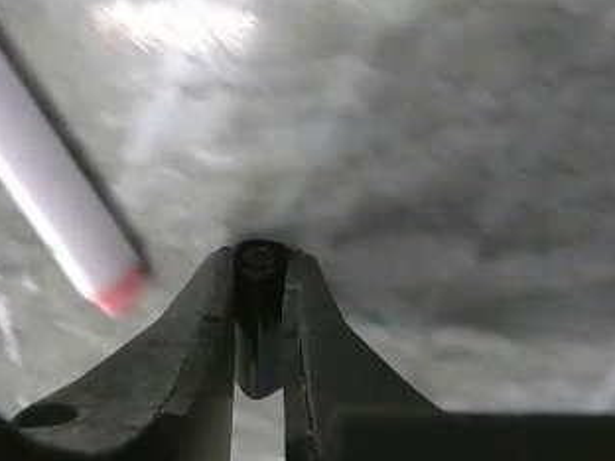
the spot at pixel x=306, y=400 distance from lens: 81 millimeters.
camera range to the spot at pixel x=485, y=67: 127 millimeters.
the spot at pixel x=229, y=257 to the spot at pixel x=44, y=14 dist: 53 millimeters.
d(the spot at pixel x=485, y=67, the spot at pixel x=306, y=400): 70 millimeters.
dist the spot at pixel x=300, y=60 to the spot at pixel x=363, y=199: 29 millimeters.
estimated depth of the spot at pixel x=142, y=93: 137 millimeters.
